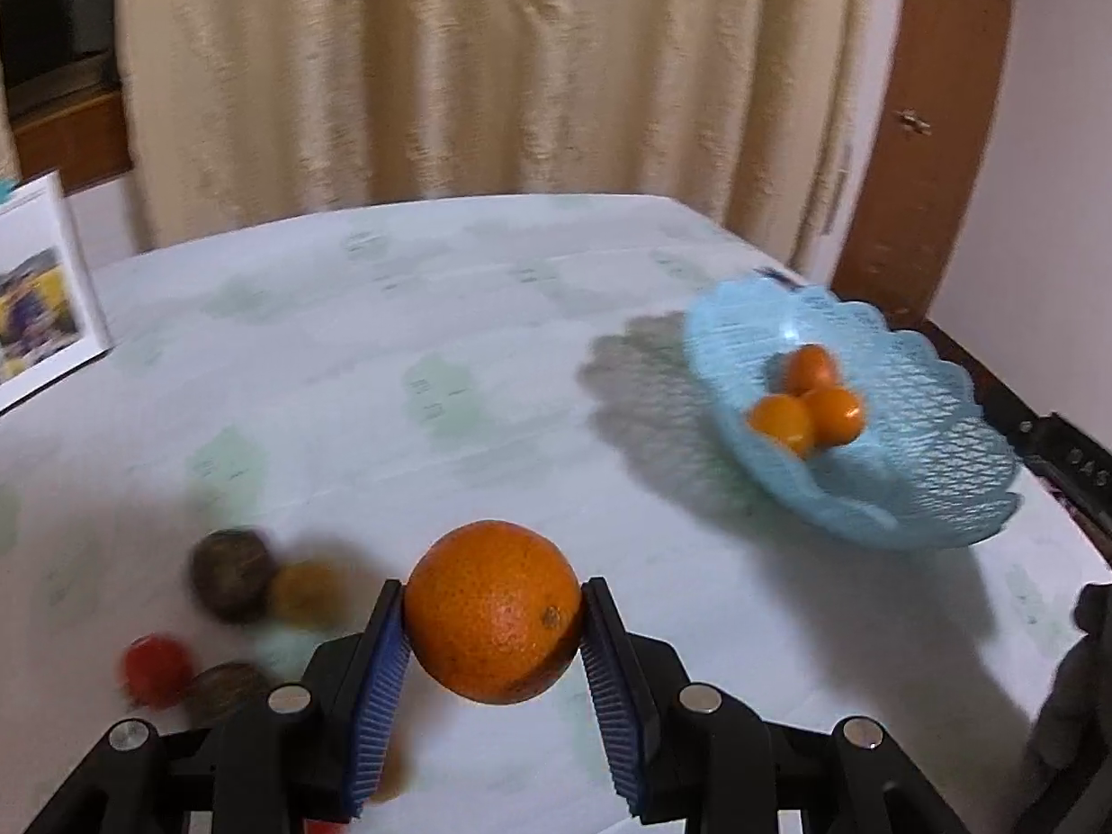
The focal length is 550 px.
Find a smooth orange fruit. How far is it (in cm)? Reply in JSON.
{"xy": [492, 596], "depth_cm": 10.1}
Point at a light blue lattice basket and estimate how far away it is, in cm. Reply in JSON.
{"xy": [928, 478], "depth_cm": 25.6}
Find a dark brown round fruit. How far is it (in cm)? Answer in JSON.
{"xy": [232, 567], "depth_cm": 18.7}
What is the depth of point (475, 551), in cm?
10.7
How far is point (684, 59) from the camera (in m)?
0.639
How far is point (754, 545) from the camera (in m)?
0.234
